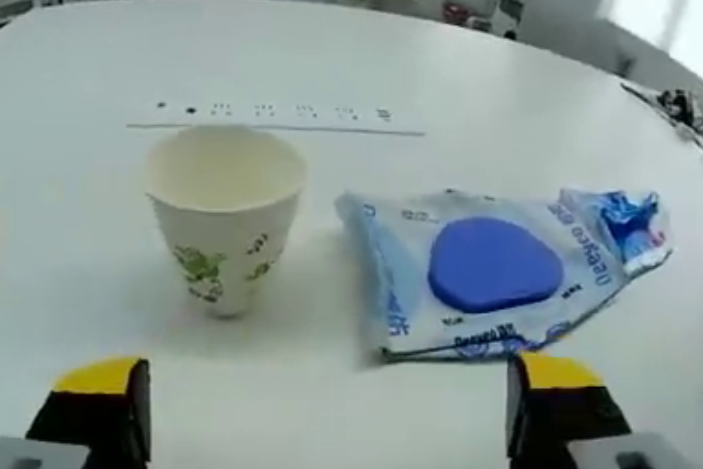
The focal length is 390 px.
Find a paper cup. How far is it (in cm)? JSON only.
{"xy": [226, 215], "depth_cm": 14.1}
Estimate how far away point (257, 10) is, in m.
0.713
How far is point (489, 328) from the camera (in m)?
0.198
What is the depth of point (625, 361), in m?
0.192
